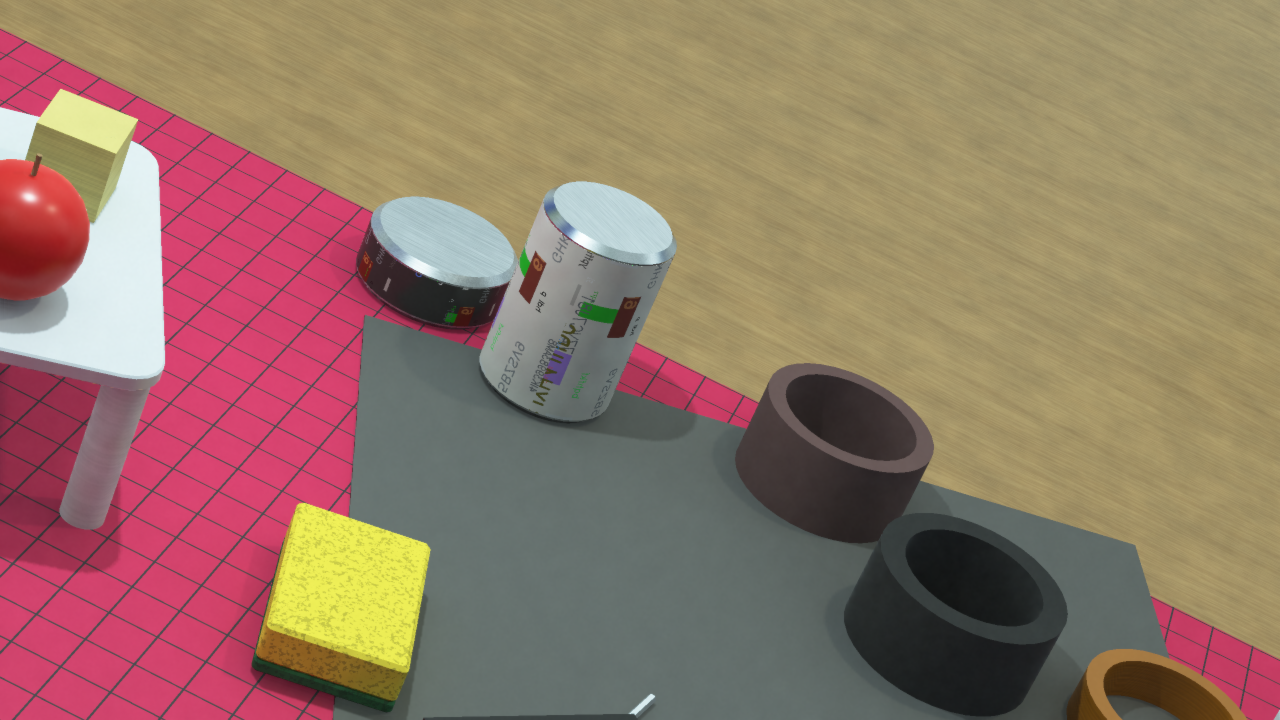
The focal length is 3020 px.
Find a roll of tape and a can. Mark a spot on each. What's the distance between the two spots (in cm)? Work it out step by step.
Roll of tape: at (827, 473), depth: about 157.9 cm
Can: at (436, 262), depth: about 162.0 cm
Difference in the image plane: about 23.6 cm
Depth difference = 162.0 - 157.9 = 4.1 cm
Distance = sqrt(difference in the image plane^2 + depth difference^2) = sqrt(23.6^2 + 4.1^2) = 24.0 cm
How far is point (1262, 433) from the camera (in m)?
3.37
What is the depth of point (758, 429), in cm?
160.6
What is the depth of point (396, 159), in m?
3.15
